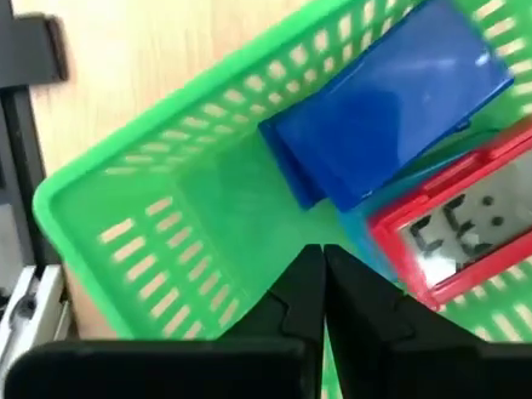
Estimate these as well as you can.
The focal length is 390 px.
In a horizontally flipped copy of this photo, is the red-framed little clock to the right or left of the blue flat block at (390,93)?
left
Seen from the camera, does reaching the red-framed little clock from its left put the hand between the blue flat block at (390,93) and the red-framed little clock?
yes
